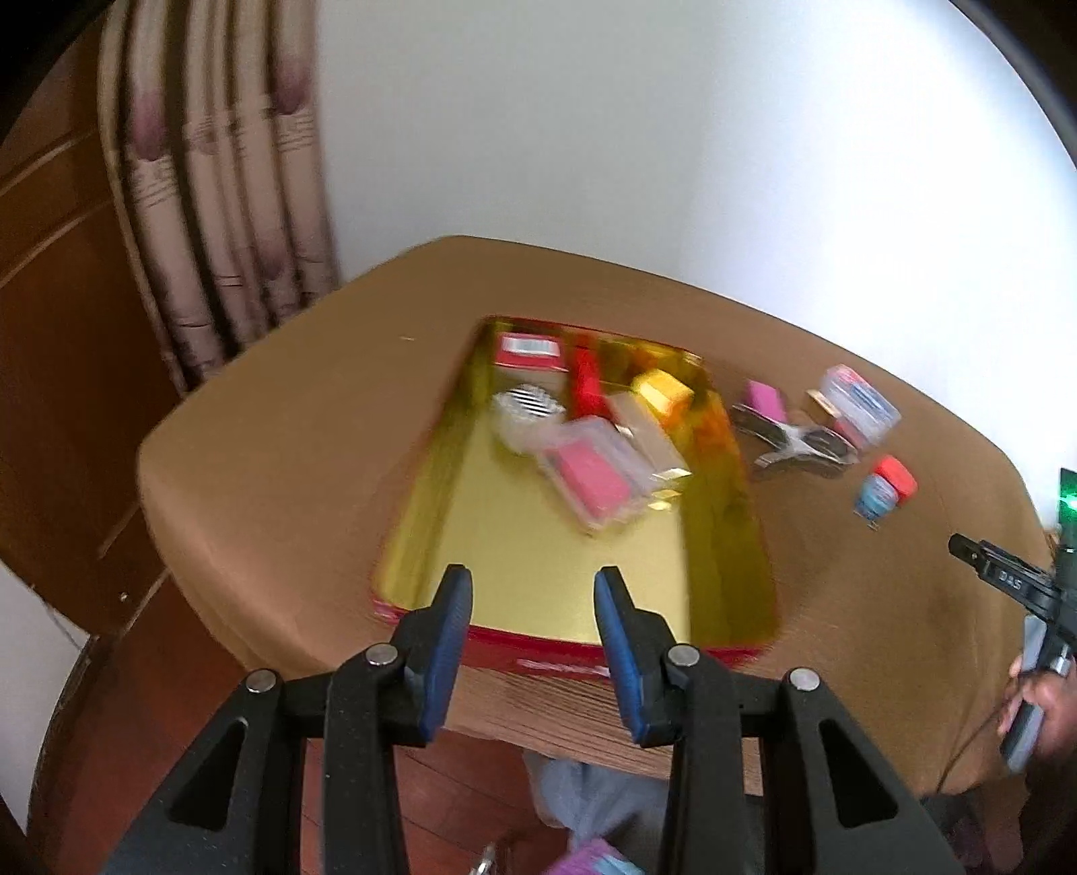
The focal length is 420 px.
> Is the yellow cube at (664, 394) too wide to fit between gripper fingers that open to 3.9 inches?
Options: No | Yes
No
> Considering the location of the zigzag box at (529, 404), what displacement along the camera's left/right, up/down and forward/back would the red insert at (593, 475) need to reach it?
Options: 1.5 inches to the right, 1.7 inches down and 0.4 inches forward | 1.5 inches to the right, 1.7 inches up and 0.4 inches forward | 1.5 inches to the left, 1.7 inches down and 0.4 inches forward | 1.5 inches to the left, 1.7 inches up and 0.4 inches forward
1.5 inches to the left, 1.7 inches up and 0.4 inches forward
